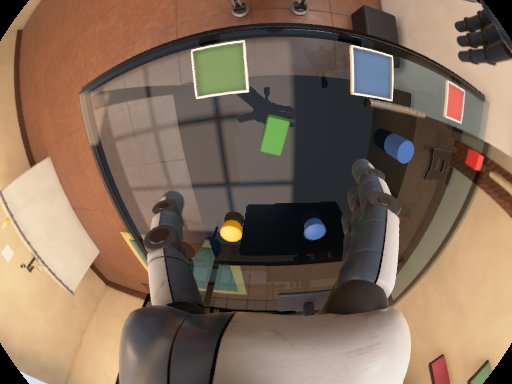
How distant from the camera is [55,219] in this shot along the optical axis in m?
1.220

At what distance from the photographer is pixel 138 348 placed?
0.079 feet

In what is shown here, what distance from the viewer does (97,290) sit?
89.08 inches

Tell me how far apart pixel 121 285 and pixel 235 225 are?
393.6 cm

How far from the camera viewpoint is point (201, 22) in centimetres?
65.9

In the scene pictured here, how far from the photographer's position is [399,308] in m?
1.384

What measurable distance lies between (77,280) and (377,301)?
10.306 feet

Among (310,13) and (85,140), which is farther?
(85,140)

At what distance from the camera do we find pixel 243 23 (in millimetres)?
669

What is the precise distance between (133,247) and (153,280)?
2240 millimetres

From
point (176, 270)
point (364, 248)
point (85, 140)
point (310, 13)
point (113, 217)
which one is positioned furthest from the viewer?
point (113, 217)

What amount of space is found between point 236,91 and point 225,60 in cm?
6.2

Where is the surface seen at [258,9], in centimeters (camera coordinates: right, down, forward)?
(1.4, -100.0, 61.5)

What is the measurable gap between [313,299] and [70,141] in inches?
92.04

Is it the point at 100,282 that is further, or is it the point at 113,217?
the point at 100,282

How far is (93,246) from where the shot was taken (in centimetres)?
185.4

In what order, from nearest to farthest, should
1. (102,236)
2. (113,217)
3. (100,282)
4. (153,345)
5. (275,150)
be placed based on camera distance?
(153,345), (275,150), (113,217), (102,236), (100,282)

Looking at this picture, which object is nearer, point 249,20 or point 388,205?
point 388,205

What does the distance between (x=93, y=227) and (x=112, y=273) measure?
53.41 inches

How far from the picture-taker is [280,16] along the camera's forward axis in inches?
24.96

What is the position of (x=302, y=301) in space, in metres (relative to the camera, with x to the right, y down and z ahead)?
(0.192, 0.452, 0.627)

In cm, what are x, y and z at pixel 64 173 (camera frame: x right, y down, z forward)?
(-229.6, -22.2, 124.9)

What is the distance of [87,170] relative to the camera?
1.212 metres
